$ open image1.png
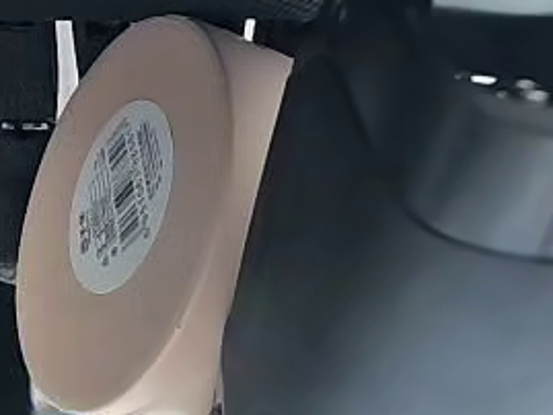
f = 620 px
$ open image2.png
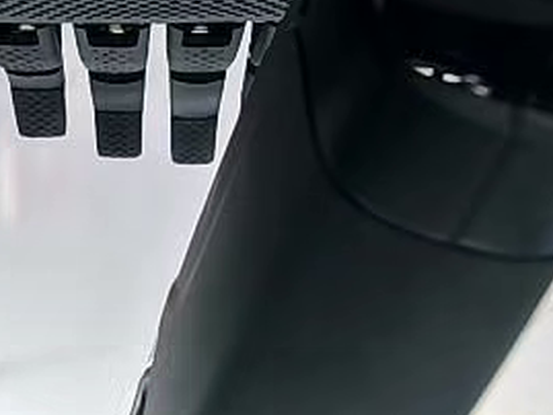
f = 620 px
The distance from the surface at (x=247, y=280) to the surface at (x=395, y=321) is 18 millimetres.
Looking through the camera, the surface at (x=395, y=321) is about 78 millimetres away.
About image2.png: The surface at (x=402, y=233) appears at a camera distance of 70 millimetres.
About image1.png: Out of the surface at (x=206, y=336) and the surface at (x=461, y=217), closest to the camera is the surface at (x=461, y=217).
